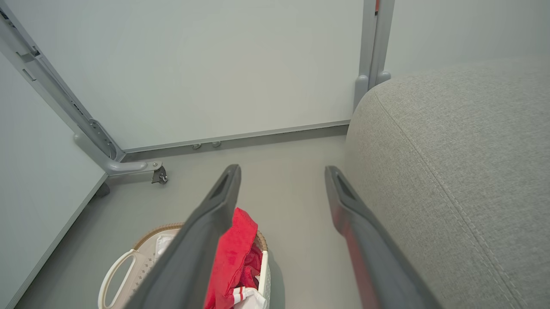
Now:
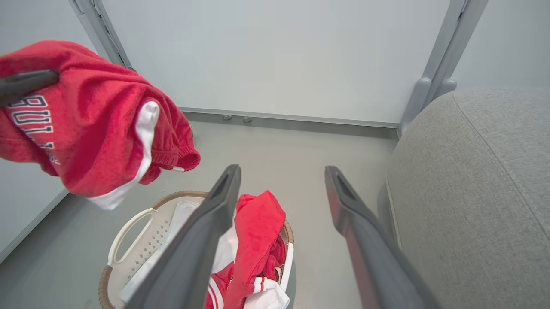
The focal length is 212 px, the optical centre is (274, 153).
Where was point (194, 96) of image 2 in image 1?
[160, 133]
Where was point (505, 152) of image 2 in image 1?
[412, 131]
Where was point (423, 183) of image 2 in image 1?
[364, 170]
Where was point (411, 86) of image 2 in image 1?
[352, 84]
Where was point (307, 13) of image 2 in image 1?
[245, 41]
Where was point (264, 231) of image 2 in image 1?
[238, 245]
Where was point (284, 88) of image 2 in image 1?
[242, 109]
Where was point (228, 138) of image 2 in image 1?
[201, 166]
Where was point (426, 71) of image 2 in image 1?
[361, 69]
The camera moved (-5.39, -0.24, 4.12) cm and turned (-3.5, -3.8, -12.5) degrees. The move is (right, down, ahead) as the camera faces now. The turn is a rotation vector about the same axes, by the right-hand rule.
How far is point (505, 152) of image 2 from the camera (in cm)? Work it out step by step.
In image 1: (412, 131)
Lens distortion: too large to triangulate
Depth ≈ 23.2 cm
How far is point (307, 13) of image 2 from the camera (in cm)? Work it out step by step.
In image 1: (245, 41)
Lens distortion: small
With the camera's turn undone = (245, 41) rotated by (3.5, 3.8, 12.5) degrees = (285, 22)
Shift in x = 285 - 307 = -22 px
Pixels from centre = 285 - 274 = 11 px
Depth = (focal length × move right - pixels from centre × move ahead) / shift = (212 × (-5.39) - 11 × 4.12) / (-22) = (-1142.68 - 45.32) / (-22) = -1188 / (-22) = 54.0 cm
